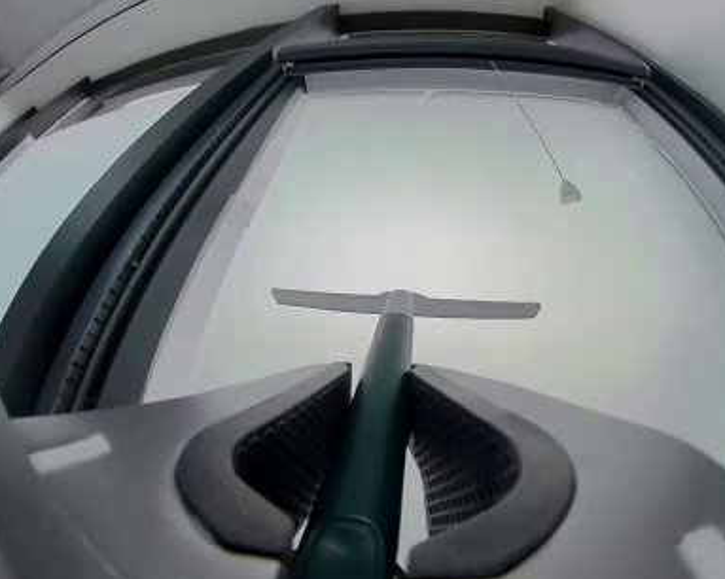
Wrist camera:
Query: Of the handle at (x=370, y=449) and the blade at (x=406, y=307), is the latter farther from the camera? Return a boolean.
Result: True
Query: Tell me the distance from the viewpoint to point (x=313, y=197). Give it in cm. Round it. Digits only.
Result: 35
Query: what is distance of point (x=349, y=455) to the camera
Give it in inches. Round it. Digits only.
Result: 3
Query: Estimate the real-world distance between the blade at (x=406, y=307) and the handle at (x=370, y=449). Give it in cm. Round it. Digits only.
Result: 9
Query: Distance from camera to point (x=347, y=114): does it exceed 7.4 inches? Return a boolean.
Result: True
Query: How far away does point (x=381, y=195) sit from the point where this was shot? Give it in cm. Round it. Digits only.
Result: 34
